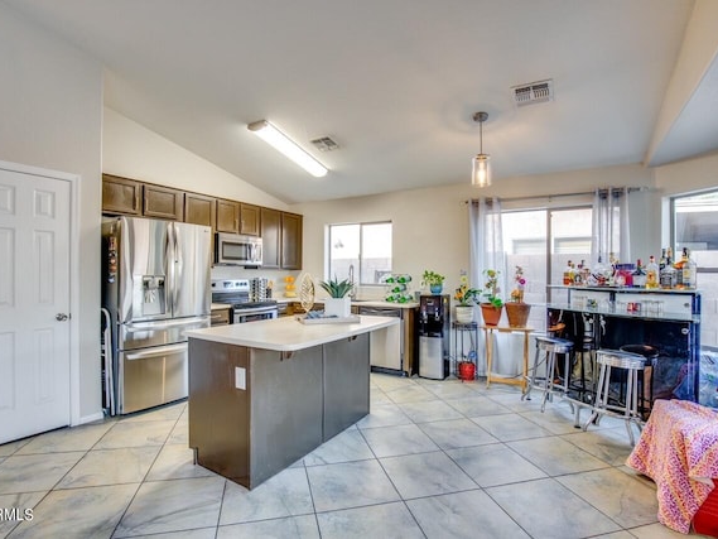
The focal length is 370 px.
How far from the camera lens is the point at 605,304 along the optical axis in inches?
136

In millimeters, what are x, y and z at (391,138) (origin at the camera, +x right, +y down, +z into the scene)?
(348, -1406, 3961)

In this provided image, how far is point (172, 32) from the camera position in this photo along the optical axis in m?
2.81

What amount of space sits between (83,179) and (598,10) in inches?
157

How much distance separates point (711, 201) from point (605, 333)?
5.54ft

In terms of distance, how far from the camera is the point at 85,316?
3114 millimetres

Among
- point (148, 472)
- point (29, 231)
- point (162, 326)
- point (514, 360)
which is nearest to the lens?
point (148, 472)

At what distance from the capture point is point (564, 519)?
197cm

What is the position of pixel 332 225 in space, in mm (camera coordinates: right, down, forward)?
(-430, -708, 5899)

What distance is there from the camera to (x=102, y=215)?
12.4 ft

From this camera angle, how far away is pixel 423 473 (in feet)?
7.84

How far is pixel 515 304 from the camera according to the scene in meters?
4.05

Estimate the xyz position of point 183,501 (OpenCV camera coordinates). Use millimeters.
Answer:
(-986, 1303, 2037)

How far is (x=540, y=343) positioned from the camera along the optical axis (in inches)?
145

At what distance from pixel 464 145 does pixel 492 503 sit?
3.28m

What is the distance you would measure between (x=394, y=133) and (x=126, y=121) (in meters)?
3.00

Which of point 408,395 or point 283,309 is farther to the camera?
point 283,309

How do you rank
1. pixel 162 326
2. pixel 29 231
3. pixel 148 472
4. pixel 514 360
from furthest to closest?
pixel 514 360
pixel 162 326
pixel 29 231
pixel 148 472

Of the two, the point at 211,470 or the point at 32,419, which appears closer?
the point at 211,470

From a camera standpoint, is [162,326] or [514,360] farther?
[514,360]

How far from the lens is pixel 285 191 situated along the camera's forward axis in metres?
5.63

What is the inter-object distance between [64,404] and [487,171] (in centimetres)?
392

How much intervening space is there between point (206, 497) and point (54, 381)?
1851 mm
